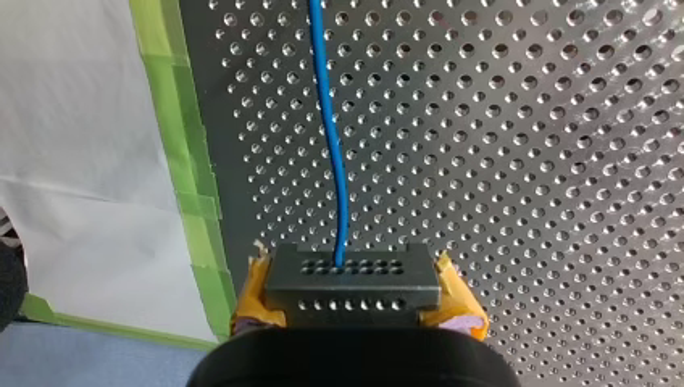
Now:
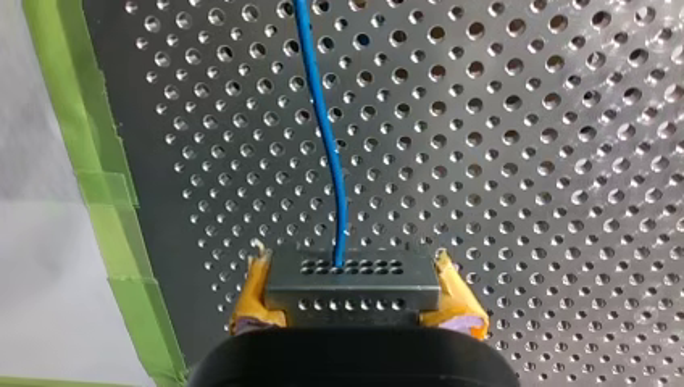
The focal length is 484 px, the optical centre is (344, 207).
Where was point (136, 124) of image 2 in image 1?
[226, 165]
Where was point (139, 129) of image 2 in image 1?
[228, 169]
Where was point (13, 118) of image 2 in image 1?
[130, 147]
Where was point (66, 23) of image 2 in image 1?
[181, 91]
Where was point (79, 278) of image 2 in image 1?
[169, 262]
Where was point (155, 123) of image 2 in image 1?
[241, 166]
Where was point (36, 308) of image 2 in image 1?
[131, 278]
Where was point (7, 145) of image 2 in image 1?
[122, 165]
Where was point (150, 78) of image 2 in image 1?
[241, 135]
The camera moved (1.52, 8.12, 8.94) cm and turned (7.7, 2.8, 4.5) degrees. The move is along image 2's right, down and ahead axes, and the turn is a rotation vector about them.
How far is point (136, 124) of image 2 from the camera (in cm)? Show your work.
Same point in image 1: (226, 165)
Lens distortion: small
Without the rotation = (226, 165) rotated by (-7.7, -2.8, -4.5) degrees = (200, 240)
Disparity in y = 240 - 124 = 116 px
Pixels from centre = 240 - 207 = 33 px
Depth = (focal length * move down - pixels from centre * move ahead) / disparity = (484 * 8.12 - 33 * 8.94) / 116 = (3930.08 - 295.02) / 116 = 3635.06 / 116 = 31.3 cm
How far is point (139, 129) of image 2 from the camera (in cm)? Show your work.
Same point in image 1: (228, 169)
Lens distortion: small
Without the rotation = (228, 169) rotated by (-7.7, -2.8, -4.5) degrees = (203, 244)
Disparity in y = 244 - 129 = 115 px
Pixels from centre = 244 - 207 = 37 px
Depth = (focal length * move down - pixels from centre * move ahead) / disparity = (484 * 8.12 - 37 * 8.94) / 115 = (3930.08 - 330.78) / 115 = 3599.3 / 115 = 31.3 cm
